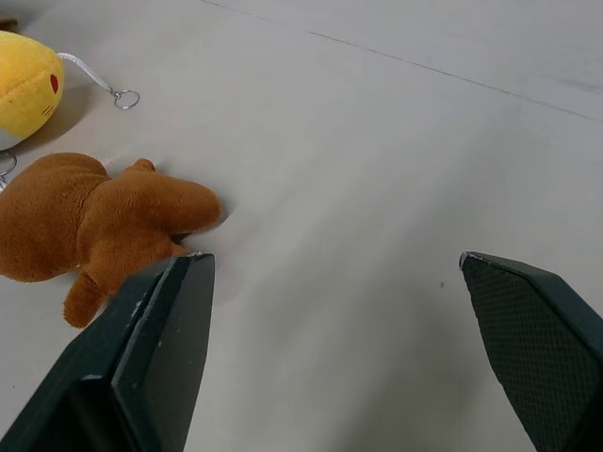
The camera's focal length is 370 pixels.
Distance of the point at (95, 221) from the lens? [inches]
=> 6.3
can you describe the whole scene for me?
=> two dark gripper fingers reach in from the bottom corners over a pale, mostly empty surface. on the left there's a fuzzy brown plush toy, with a yellow plush above it that's partly cut off and has a white cord and metal ring. a thin dark line runs across the surface near the top.
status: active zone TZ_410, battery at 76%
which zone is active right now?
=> TZ_410
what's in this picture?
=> a brown plush toy and part of a yellow plush keychain are lying on a pale surface, with two dark gripper fingers in the foreground.
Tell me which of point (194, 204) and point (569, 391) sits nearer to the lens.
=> point (569, 391)
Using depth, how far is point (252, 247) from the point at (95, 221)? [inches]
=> 2.9
